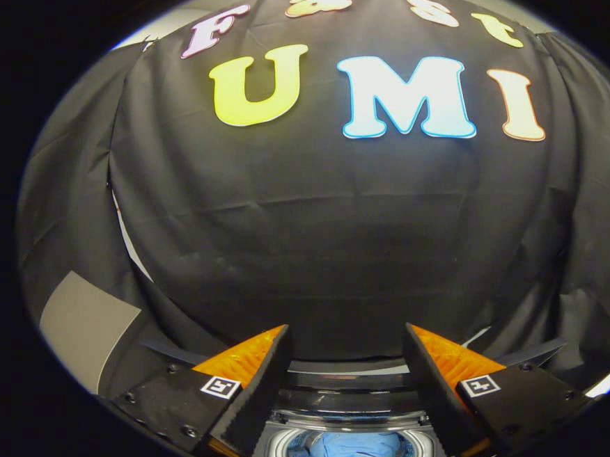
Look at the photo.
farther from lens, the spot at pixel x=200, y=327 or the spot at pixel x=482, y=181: the spot at pixel x=200, y=327
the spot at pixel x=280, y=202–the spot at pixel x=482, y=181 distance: 59 centimetres
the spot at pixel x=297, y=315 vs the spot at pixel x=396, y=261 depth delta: 18 centimetres
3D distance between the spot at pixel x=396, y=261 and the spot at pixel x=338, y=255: 18 centimetres
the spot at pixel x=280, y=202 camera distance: 67 centimetres
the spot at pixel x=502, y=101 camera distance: 35 centimetres
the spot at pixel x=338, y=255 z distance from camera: 69 centimetres
